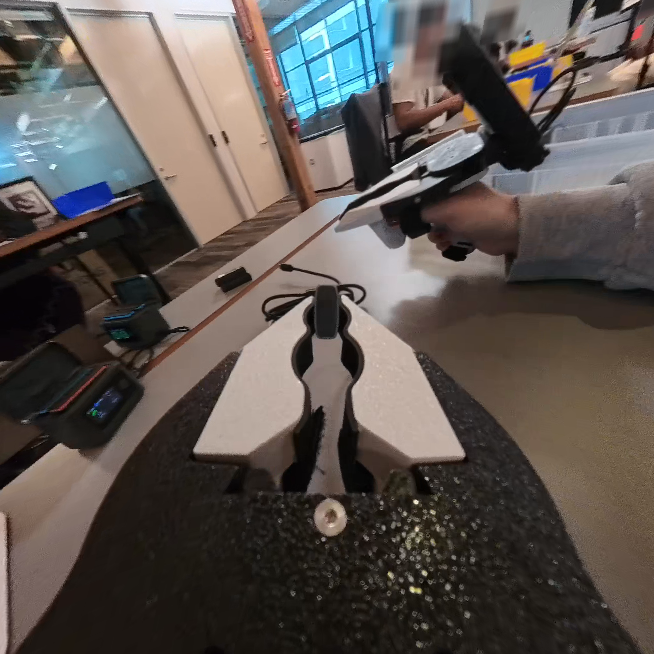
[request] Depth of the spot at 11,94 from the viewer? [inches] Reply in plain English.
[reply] Looking through the camera, the spot at 11,94 is about 95.9 in away.
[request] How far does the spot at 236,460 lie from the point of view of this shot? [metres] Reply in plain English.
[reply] The z-distance from the camera to the spot at 236,460 is 0.063 m.
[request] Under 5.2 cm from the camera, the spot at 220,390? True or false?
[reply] false
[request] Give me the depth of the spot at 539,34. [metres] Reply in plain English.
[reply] The spot at 539,34 is at a depth of 3.853 m.
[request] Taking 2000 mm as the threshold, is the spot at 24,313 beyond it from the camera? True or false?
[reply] false
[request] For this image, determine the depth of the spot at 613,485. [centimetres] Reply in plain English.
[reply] Looking through the camera, the spot at 613,485 is about 14.0 cm away.
